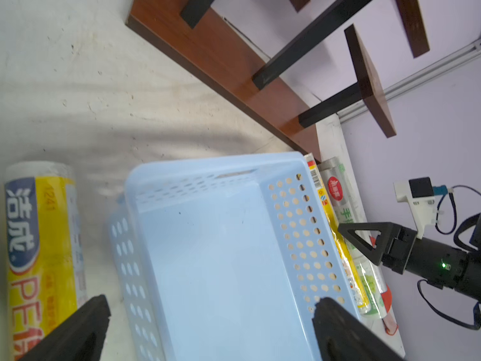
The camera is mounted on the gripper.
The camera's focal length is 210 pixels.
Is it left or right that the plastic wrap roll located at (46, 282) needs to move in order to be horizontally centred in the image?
right
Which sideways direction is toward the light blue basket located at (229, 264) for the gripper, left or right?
right
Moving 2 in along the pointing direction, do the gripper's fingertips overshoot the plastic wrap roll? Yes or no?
yes
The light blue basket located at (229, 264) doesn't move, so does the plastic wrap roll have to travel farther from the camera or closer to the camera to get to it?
farther
